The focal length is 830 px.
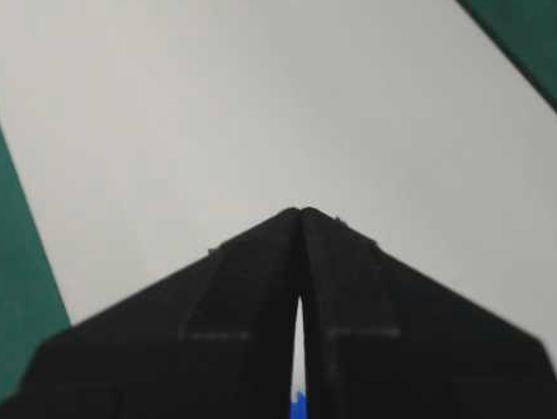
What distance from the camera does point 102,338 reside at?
0.279 feet

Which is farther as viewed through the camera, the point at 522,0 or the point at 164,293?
the point at 522,0

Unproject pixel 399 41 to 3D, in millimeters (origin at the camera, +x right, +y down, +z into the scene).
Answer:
(55, -77, 376)

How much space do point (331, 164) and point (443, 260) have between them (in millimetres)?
67

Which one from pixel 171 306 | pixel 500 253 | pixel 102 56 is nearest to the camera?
pixel 171 306

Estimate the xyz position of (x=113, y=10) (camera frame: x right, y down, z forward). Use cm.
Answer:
(-8.7, -10.4, 43.6)

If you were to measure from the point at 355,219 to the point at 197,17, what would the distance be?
0.148 metres

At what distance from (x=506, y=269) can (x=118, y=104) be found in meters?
0.202

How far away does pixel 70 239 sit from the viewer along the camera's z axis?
1.216 feet

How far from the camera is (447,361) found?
81 mm

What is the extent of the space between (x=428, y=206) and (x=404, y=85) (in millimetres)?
63

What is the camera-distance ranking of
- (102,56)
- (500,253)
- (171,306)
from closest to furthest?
(171,306), (500,253), (102,56)

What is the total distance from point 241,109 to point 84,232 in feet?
0.296

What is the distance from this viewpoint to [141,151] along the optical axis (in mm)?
385

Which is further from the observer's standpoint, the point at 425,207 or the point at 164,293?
the point at 425,207

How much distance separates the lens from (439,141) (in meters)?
0.345

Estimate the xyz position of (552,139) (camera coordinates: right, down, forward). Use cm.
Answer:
(11.2, -2.9, 33.2)

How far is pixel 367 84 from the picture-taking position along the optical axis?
0.370 metres

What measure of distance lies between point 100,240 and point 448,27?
0.183m

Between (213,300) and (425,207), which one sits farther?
(425,207)

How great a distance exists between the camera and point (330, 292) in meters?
0.099

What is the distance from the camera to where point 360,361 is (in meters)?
0.080

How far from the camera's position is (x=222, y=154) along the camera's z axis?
371mm
